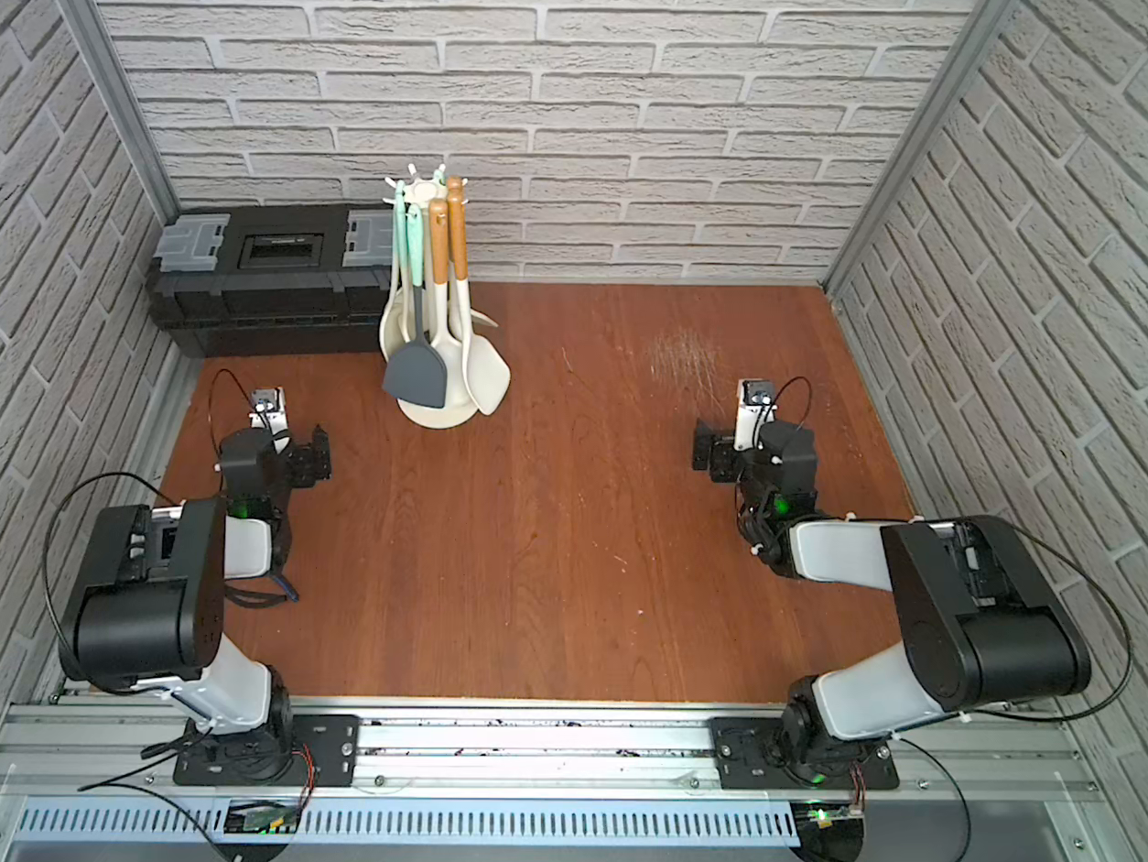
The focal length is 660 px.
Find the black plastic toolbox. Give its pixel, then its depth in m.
(222, 281), 0.985 m
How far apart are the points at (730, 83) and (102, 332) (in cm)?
98.1
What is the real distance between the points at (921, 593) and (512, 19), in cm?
80.2
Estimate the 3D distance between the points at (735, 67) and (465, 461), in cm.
69.2
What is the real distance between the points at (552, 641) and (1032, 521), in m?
0.608
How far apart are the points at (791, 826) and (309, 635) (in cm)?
58.8
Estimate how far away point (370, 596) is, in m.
0.872
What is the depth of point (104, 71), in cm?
92.4
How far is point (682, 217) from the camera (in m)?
1.161
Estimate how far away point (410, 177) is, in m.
0.780
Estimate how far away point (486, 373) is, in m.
0.964
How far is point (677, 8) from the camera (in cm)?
88.9
